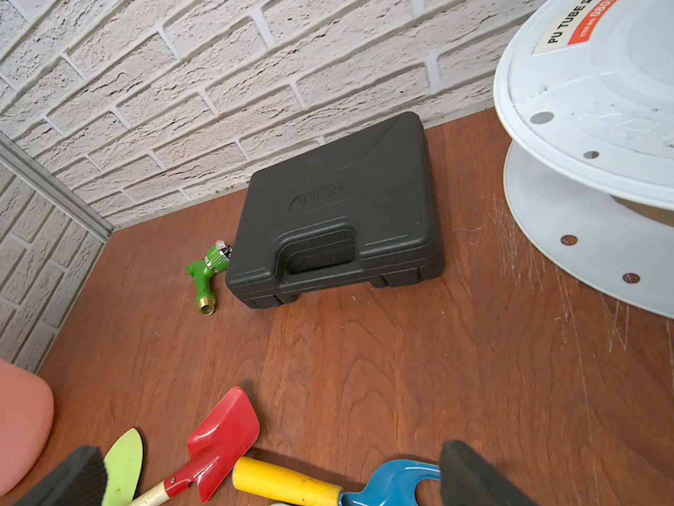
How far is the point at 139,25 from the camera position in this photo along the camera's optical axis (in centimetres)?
43.7

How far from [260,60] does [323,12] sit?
99 mm

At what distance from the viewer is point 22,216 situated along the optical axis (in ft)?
2.139

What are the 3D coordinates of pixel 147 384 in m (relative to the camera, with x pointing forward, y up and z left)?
(0.452, -0.173, 0.269)

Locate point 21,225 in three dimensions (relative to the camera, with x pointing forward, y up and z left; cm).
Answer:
(65.2, 5.8, 68.1)

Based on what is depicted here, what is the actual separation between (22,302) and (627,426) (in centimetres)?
92.5

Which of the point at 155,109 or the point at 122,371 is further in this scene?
the point at 155,109

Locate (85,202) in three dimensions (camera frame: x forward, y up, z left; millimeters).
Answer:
(704, 106, 564)

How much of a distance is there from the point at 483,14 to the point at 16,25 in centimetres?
62.9

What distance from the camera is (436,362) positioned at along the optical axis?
319 millimetres

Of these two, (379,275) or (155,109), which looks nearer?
(379,275)

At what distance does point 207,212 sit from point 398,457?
490 millimetres

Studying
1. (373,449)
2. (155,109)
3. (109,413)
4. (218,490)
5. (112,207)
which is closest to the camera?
(373,449)

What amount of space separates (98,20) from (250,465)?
549 mm

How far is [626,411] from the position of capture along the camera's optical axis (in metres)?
0.258

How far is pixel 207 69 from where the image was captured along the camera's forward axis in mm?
484

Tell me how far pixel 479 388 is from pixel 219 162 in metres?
0.513

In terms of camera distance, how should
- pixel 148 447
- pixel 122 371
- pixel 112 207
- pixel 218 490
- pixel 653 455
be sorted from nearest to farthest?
pixel 653 455
pixel 218 490
pixel 148 447
pixel 122 371
pixel 112 207

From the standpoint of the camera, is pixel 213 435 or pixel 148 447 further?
pixel 148 447

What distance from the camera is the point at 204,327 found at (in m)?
0.463

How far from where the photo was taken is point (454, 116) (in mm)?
483

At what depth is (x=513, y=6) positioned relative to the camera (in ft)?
1.441

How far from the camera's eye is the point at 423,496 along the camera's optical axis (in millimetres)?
269
